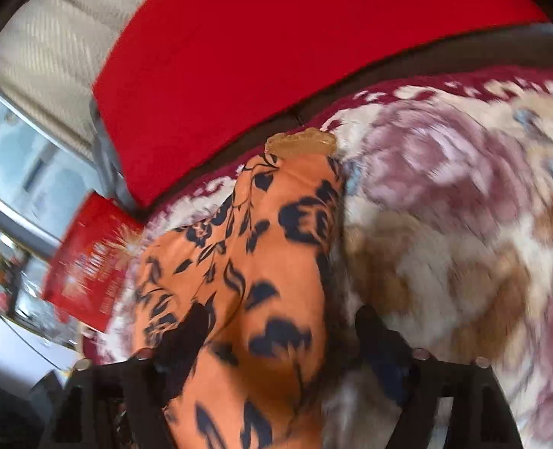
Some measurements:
Prompt: What's the distance to the point at (105, 313) from the camera position? Use inches.
Response: 16.0 inches

Prompt: the point at (229, 131) vs the point at (158, 368), which is further away
Response: The point at (229, 131)

Prompt: Tell me the depth offset from the point at (413, 306) to the point at (218, 106). Use inches.
Response: 10.6 inches

Prompt: How far is it from the point at (321, 46) over to the point at (218, 106)? Use inches.
Response: 8.1 inches

Prompt: How far back from the lens is the point at (392, 181)? Use inches.
Response: 5.9 inches

Prompt: From where this photo was taken, how far away is the point at (321, 46)? Use inches.
Response: 10.0 inches

